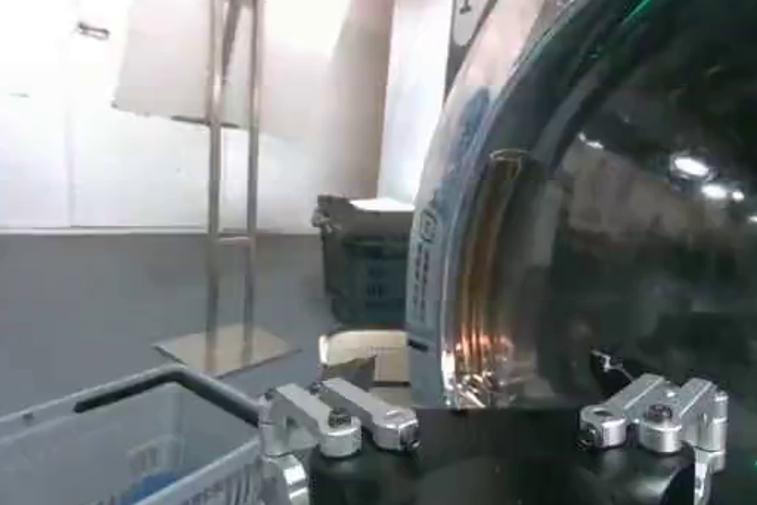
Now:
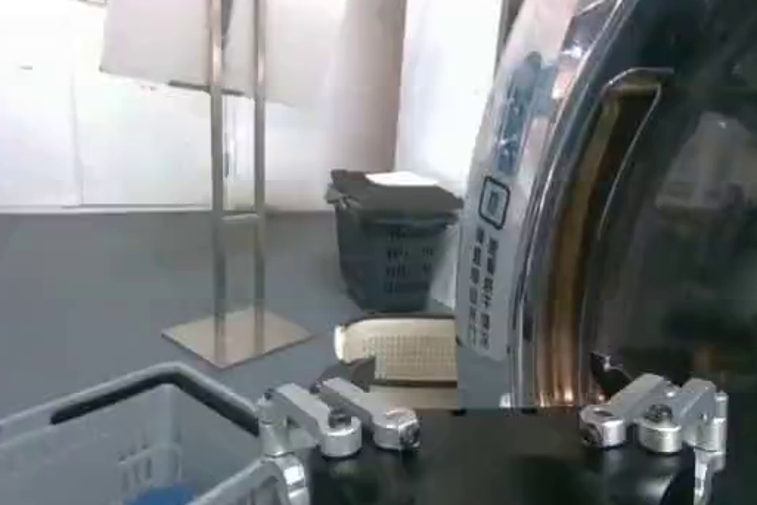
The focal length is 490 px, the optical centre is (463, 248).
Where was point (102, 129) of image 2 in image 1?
[98, 154]
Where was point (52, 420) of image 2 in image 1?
[75, 409]
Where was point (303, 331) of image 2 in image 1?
[287, 345]
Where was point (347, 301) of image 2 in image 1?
[331, 318]
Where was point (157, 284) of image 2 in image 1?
[150, 302]
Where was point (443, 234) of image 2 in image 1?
hidden
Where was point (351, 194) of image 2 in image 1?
[336, 218]
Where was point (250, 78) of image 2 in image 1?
[246, 115]
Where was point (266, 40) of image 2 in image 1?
[261, 80]
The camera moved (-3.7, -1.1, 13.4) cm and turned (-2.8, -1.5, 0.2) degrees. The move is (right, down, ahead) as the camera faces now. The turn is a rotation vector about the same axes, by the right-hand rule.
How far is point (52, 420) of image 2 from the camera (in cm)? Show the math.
Same point in image 1: (75, 409)
Lens distortion: small
With the camera's turn undone = (75, 409) rotated by (2.8, 1.5, -0.2) degrees = (101, 381)
Disparity in x = 101 - 52 = 49 px
Pixels from centre = 101 - 463 = -362 px
Depth = (focal length * move right - pixels from centre * move ahead) / disparity = (490 * (-3.7) - (-362) * 13.4) / 49 = (-1813 - (-4850.8)) / 49 = 3037.8 / 49 = 62.0 cm
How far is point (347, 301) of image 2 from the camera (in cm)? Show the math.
Same point in image 1: (331, 318)
Lens distortion: small
With the camera's turn undone = (331, 318) rotated by (2.8, 1.5, -0.2) degrees = (346, 294)
Disparity in y = 294 - 301 = -7 px, too small to triangulate
Estimated depth ≈ 175.0 cm
